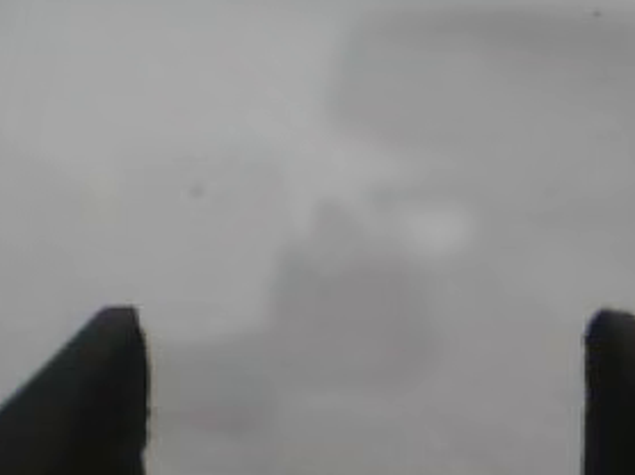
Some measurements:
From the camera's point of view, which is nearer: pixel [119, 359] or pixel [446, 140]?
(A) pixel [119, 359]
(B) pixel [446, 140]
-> A
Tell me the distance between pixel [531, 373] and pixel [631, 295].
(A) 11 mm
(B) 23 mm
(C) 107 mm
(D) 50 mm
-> B
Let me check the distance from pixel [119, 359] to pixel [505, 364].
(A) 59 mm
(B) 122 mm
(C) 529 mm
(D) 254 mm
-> B
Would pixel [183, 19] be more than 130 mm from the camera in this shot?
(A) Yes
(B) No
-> A
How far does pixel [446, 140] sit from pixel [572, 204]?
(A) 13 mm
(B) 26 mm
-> B
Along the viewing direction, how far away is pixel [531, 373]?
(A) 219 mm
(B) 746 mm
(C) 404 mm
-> A
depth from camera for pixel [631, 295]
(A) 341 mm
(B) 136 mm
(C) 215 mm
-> C
